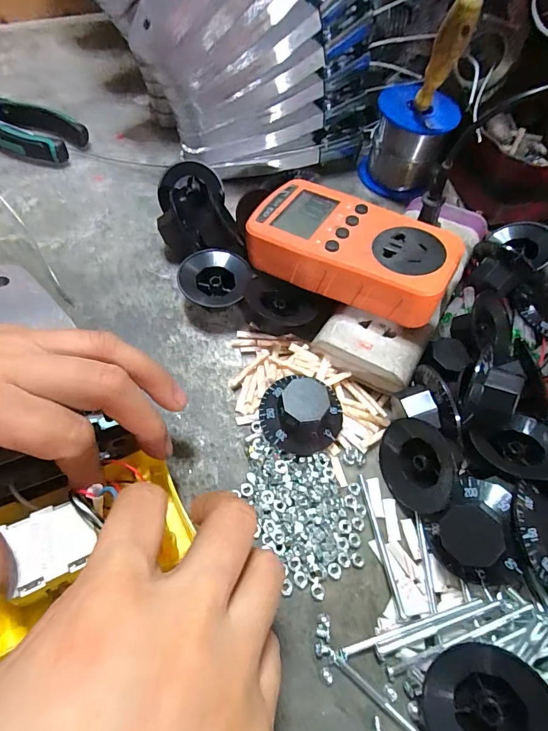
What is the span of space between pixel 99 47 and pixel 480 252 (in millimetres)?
456

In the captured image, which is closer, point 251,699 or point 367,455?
point 251,699

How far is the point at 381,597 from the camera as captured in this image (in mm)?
203

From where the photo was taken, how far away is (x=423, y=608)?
199mm

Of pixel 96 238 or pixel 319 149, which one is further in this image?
pixel 319 149

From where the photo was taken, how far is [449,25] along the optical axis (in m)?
0.250

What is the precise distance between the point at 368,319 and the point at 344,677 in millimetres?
188

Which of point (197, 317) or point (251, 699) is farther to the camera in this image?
point (197, 317)

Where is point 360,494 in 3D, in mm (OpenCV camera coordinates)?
(48, 72, 226)

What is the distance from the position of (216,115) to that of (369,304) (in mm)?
194

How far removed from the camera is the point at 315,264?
24.2cm

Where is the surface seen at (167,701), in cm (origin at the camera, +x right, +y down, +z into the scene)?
(-2.7, 8.5, 10.2)

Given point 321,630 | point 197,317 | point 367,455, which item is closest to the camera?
point 321,630

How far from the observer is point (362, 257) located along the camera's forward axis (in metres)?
0.238

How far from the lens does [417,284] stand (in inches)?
8.82

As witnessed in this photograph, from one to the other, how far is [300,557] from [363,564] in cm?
3.3

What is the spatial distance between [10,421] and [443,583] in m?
0.212

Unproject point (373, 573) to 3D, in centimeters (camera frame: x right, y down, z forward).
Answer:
(5.1, 10.7, 20.8)

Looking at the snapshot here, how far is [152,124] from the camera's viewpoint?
38.1cm

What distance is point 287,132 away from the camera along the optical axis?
33.7 centimetres

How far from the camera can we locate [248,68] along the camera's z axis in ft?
0.944

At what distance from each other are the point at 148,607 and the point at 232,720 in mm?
37

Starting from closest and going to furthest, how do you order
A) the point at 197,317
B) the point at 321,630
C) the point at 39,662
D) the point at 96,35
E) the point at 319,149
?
the point at 39,662 < the point at 321,630 < the point at 197,317 < the point at 319,149 < the point at 96,35
